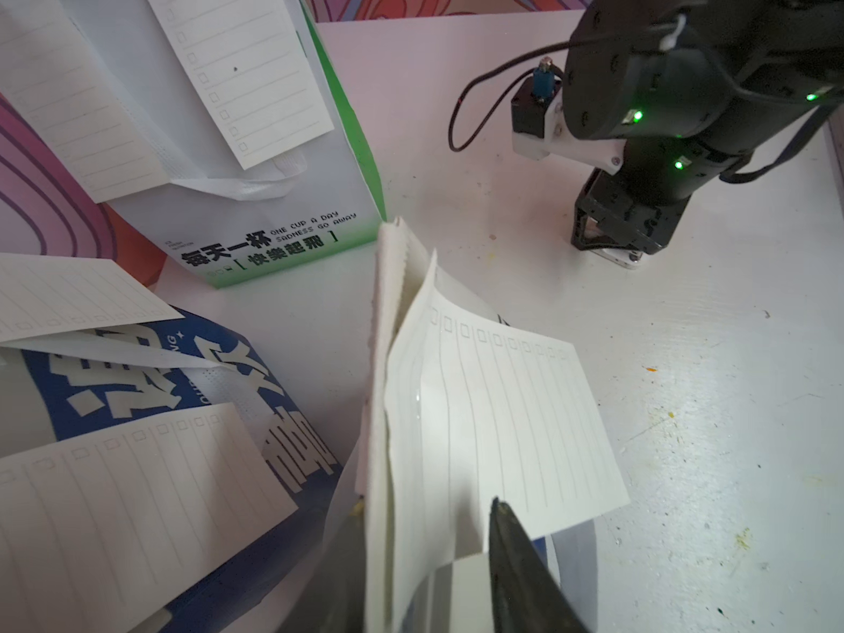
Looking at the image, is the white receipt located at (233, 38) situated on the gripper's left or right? left
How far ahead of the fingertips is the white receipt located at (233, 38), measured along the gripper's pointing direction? 20.3 cm
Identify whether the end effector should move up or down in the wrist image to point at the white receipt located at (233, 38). up
